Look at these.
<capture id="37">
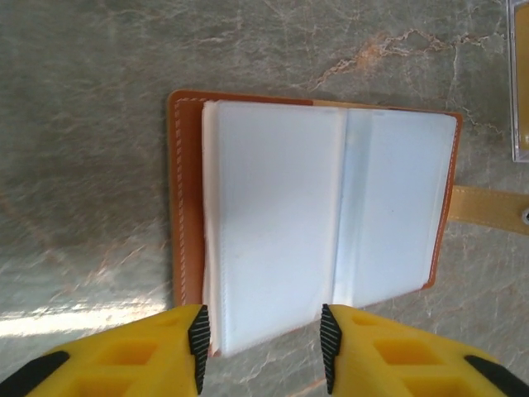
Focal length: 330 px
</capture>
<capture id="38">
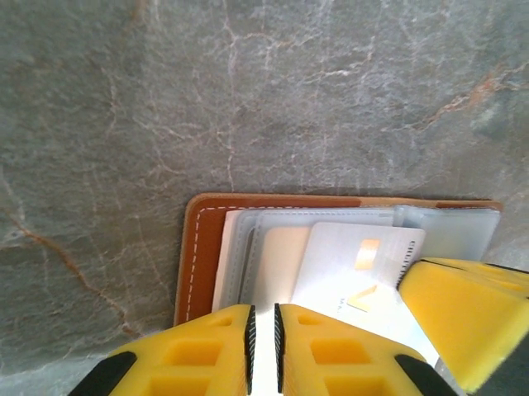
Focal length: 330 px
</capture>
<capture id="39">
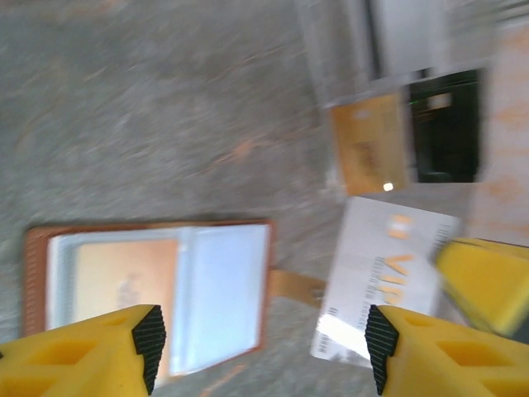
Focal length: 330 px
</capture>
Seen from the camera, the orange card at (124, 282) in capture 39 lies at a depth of 17.5 centimeters.
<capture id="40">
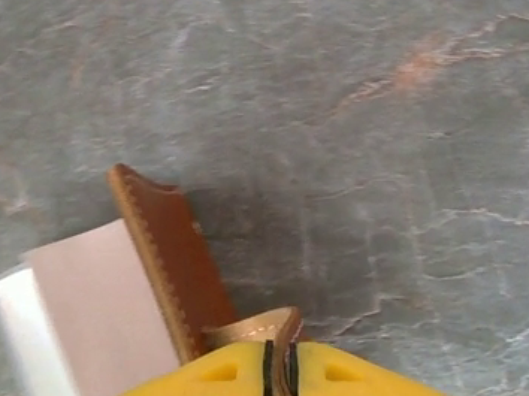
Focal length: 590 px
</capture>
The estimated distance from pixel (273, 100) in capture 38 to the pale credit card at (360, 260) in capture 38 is 6.4 centimeters.
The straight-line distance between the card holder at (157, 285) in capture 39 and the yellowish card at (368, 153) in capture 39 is 20.3 centimeters.
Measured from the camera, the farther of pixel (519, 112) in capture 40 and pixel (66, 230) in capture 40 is pixel (66, 230) in capture 40.
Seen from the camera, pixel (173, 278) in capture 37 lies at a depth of 12.1 centimeters.
